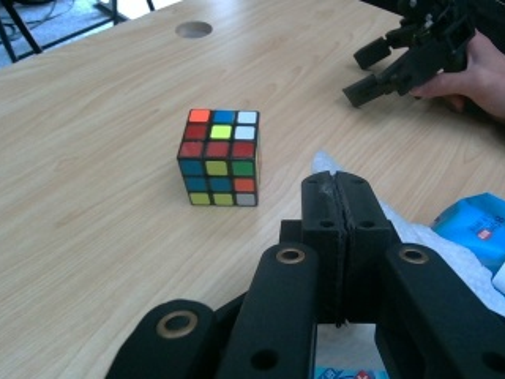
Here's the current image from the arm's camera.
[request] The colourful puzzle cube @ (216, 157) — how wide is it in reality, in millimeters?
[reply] 57 mm.
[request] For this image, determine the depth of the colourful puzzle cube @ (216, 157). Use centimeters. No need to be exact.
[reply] 24 cm.
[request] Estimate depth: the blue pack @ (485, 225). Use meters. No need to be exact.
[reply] 0.21 m.
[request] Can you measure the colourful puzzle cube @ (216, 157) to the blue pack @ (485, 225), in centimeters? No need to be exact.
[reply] 18 cm.
